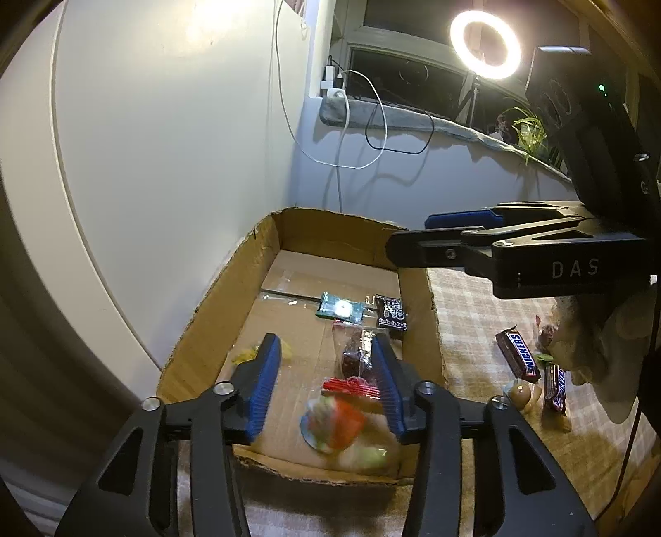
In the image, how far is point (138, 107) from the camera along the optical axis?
10.8cm

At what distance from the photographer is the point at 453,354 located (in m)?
0.23

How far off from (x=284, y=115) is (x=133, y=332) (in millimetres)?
452

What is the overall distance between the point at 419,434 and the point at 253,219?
0.39 metres

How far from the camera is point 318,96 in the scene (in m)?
0.63

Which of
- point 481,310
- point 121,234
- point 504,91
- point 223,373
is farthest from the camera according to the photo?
point 504,91

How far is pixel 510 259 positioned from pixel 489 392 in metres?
0.20

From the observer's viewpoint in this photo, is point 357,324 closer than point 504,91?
Yes

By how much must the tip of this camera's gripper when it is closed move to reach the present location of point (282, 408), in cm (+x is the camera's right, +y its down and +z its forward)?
(-3.2, 6.7, 4.0)

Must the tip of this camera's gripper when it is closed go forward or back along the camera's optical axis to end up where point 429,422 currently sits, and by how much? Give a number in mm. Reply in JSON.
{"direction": "back", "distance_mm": 69}

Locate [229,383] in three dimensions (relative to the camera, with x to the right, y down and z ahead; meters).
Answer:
(-0.033, 0.038, 0.078)

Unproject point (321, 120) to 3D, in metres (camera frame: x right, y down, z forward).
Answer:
(-0.011, -0.391, 0.565)

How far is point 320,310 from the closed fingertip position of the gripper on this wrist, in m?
0.12

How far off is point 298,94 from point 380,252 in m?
0.45

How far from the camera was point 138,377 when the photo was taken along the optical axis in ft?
0.49

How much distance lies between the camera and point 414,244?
117mm

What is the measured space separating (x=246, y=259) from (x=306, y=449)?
0.17 meters

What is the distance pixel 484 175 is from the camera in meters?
0.59

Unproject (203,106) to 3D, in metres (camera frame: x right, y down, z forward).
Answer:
(-0.117, -0.160, 0.182)

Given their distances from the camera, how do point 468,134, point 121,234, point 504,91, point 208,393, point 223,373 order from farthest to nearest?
point 504,91 > point 468,134 > point 223,373 > point 121,234 > point 208,393

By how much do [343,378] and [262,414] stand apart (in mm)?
126

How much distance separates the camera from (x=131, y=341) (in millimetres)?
147

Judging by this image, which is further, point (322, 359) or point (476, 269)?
point (322, 359)

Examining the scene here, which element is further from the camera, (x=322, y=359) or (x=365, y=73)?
(x=365, y=73)

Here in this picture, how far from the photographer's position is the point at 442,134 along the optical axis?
0.55 meters

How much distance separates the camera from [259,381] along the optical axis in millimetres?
82

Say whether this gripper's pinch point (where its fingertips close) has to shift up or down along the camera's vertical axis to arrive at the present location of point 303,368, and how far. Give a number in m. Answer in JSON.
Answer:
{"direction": "down", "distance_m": 0.043}
